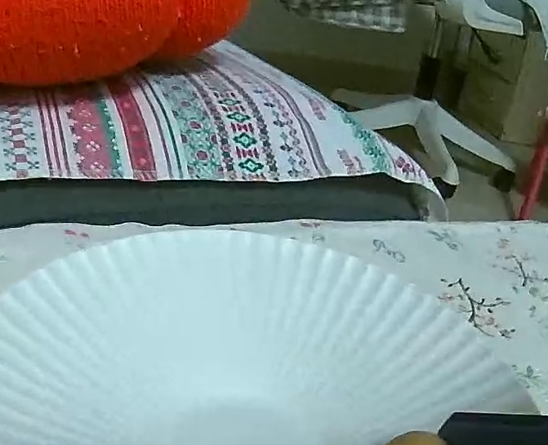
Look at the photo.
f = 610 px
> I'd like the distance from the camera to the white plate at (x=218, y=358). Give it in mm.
Looks like 242 millimetres.
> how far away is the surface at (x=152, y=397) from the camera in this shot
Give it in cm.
22.0 centimetres, roughly.
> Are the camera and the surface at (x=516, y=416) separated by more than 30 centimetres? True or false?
False.
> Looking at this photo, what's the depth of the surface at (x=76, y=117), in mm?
Around 345 millimetres.
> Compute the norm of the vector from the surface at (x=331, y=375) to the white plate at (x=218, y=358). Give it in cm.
Close to 4.7 centimetres.
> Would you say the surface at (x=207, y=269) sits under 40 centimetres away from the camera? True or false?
True.
